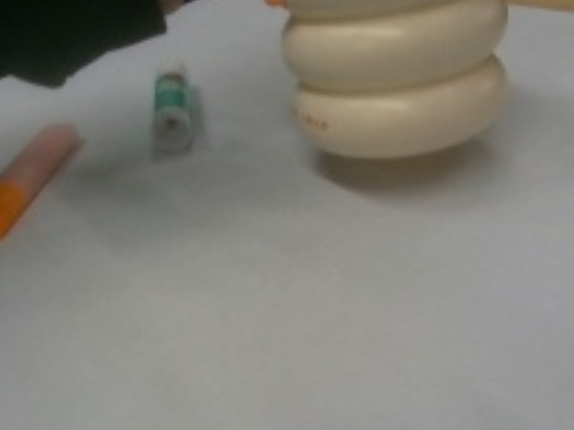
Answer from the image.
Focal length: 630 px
[INFO] camera depth of the orange marker near (21, 179): 0.362 m.
[INFO] the small green-and-white tube near (170, 110)/the spot at pixel (403, 242) closer to camera: The spot at pixel (403, 242).
[INFO] distance camera to the spot at pixel (12, 285): 0.299 m.
[INFO] larger camera distance the spot at pixel (193, 259) or the spot at pixel (119, 371): The spot at pixel (193, 259).
[INFO] distance the orange marker near (21, 179) to the spot at pixel (403, 242): 0.228 m.
[INFO] camera depth of the spot at pixel (38, 213): 0.352 m.
[INFO] the spot at pixel (199, 12) camera distance: 0.620 m.
